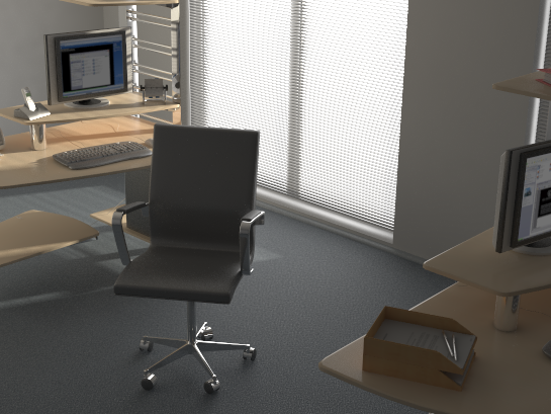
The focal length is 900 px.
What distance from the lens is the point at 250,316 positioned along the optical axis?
464 cm

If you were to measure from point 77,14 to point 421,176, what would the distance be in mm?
3032

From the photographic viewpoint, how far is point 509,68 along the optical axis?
456 cm

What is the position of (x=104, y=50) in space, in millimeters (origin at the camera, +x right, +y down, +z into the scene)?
(-931, -858, 4954)

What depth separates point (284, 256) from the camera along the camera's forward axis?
5.35 m

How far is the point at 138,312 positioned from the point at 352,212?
162 centimetres

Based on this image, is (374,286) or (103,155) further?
(374,286)

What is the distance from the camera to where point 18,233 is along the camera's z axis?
4.90m

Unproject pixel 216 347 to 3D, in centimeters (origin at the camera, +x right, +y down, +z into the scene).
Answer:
(-27, 64, 417)

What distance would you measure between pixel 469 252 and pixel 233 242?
130 cm

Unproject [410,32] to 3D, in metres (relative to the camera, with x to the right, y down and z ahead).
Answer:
(0.76, -0.97, 4.93)

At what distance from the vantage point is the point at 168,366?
4176mm

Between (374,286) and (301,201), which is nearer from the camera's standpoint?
(374,286)

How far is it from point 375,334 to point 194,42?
154 inches

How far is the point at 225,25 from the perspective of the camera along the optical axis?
6037 mm

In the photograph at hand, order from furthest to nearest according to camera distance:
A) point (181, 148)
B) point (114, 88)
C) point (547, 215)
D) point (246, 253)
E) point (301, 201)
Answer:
point (301, 201) > point (114, 88) > point (181, 148) > point (246, 253) > point (547, 215)

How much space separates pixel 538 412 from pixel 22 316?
2896 millimetres

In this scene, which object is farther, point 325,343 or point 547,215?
point 325,343

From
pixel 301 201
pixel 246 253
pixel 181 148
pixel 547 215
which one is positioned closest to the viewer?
pixel 547 215

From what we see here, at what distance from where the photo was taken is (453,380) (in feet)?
8.70

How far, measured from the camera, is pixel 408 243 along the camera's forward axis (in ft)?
17.5

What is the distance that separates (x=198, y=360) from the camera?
4085mm

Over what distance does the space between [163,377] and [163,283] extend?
0.57m
